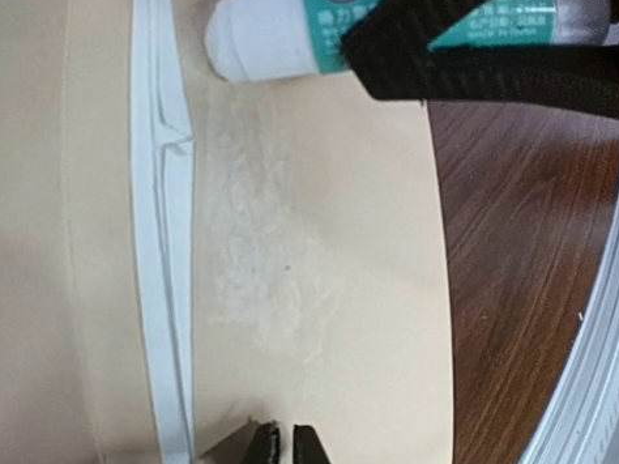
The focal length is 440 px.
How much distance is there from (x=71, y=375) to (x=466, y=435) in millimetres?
137

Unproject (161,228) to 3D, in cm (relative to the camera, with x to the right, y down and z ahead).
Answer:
(-3.0, -0.1, 8.5)

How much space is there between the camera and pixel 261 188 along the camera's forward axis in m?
0.100

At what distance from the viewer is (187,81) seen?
9.1 cm

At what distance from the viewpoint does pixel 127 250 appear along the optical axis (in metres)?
0.080

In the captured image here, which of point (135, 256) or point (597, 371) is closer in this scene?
point (135, 256)

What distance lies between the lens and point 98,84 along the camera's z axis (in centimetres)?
7.8

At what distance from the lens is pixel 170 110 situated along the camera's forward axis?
8.8 cm

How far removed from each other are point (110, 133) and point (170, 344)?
1.73 inches

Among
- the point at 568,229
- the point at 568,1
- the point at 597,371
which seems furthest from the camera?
the point at 597,371

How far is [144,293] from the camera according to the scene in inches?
3.21

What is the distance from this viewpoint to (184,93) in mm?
90

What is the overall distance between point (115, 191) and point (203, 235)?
2.1 centimetres

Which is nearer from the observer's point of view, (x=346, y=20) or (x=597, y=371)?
(x=346, y=20)

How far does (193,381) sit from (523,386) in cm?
15.2

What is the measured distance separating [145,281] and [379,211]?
0.069 meters

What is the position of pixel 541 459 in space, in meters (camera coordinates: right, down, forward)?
(0.120, 0.117, 0.185)

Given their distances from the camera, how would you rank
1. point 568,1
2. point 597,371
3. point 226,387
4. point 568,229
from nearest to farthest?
point 568,1, point 226,387, point 568,229, point 597,371

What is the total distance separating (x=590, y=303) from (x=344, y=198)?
0.678 ft

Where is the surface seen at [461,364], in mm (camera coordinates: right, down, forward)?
(54, 47, 145)

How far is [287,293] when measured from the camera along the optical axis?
0.102m

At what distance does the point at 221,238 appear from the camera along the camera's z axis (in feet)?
0.304

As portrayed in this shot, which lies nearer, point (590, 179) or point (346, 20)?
point (346, 20)
